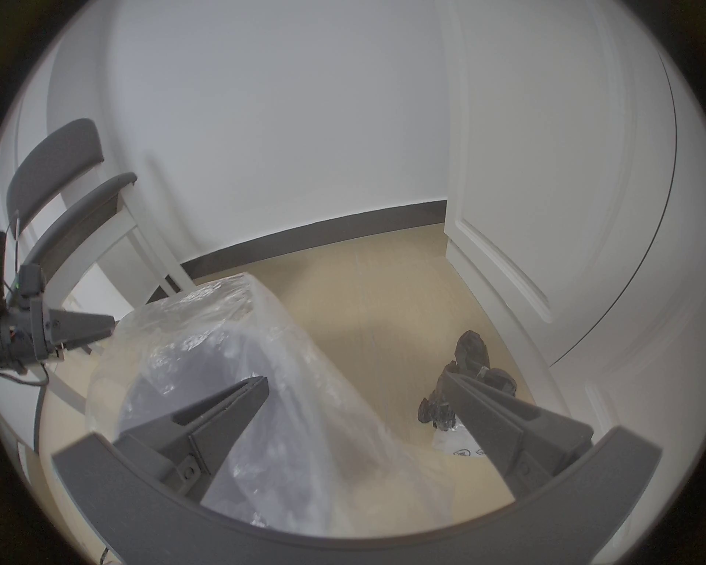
What's the depth of point (355,294) in this frame (millimetres)?
491 mm
does the camera sit more than 1000 mm from point (420,204)
no
Guess how far point (218,213) is from the lens. (in millimetres)
558 mm
Measure the straight-line distance from point (355,294) to point (252,131). (in millimetres)
553 mm
Could you estimate how far point (264,132) is from the camera (millimetres)?
423 mm
